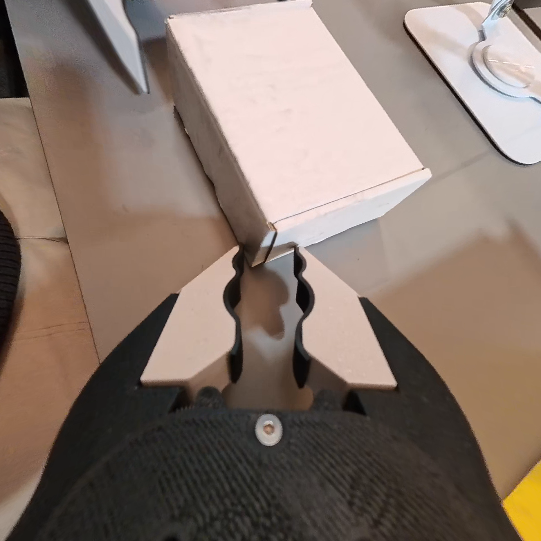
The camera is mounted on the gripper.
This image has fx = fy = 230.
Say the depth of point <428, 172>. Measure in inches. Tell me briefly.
Roughly 5.5 in.
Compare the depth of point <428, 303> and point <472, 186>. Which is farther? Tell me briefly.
Farther: point <472, 186>
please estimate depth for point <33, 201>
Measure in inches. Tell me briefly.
Around 9.1 in.
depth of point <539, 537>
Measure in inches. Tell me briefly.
Roughly 4.7 in from the viewpoint.
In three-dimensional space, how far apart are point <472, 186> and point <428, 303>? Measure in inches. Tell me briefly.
That's roughly 5.1 in.
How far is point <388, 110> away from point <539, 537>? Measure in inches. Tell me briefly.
About 12.2 in.
